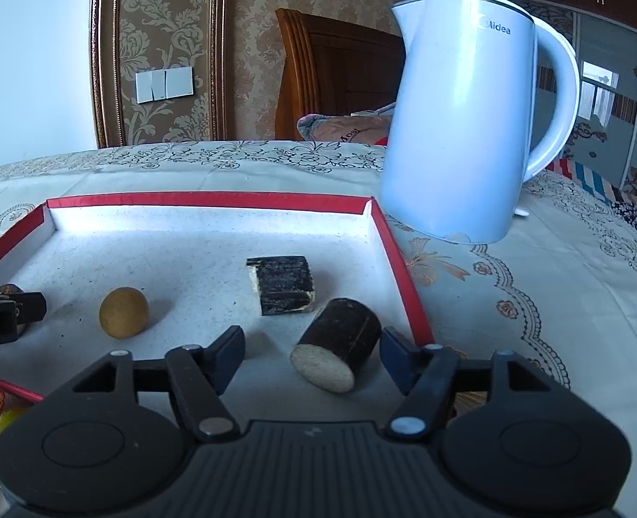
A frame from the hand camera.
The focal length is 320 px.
Q: Check whether the small round tan fruit at (x=123, y=313) lies at a greater depth than the point at (x=546, y=180). Return a boolean.
A: false
Q: i need the depth for the white kettle at (x=467, y=124)
Tell me briefly.
A: Approximately 24.1 cm.
Q: I'm trying to tell which is farther from the camera, the point at (x=306, y=88) or the point at (x=140, y=425). Tell me briefly.
A: Farther: the point at (x=306, y=88)
Q: Looking at this photo, what's the depth of the point at (x=285, y=361)? Tell me briefly.
A: Roughly 16.3 cm.
Q: Estimate how far from the lens the point at (x=480, y=290) is. Tell me briefly.
A: Depth: 22.1 cm.
Q: Of the point at (x=136, y=117) and the point at (x=238, y=215), which one is farther from the camera? Tell me briefly.
A: I'd go with the point at (x=136, y=117).
